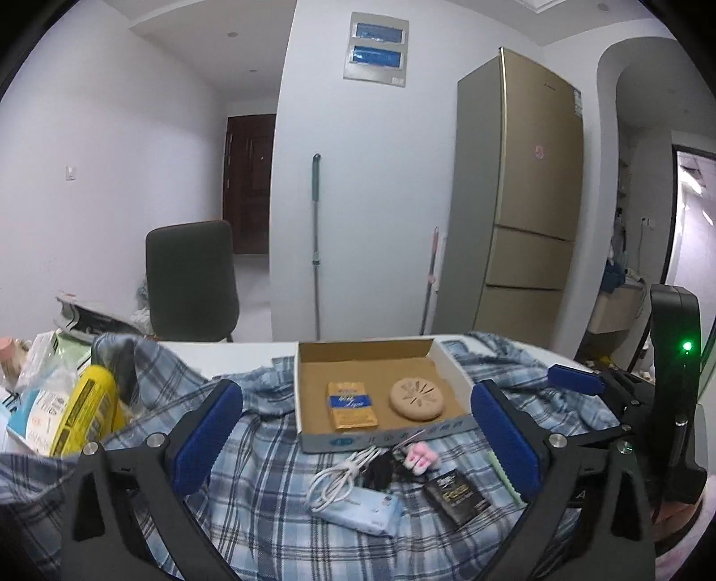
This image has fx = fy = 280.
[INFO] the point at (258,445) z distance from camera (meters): 0.28
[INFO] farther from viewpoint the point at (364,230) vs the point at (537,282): point at (364,230)
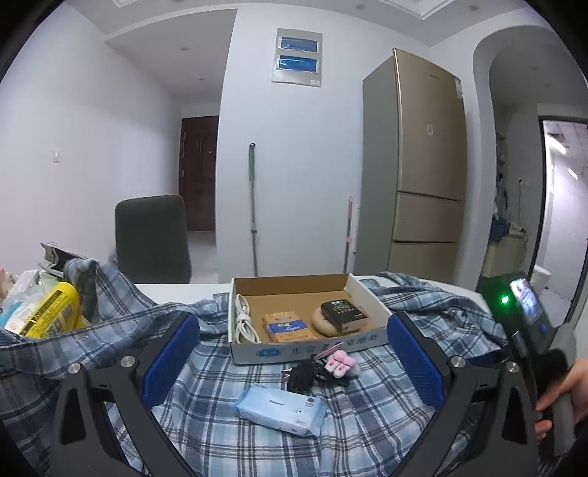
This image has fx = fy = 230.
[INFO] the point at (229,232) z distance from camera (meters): 1.42
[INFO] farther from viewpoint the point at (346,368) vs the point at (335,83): point at (335,83)
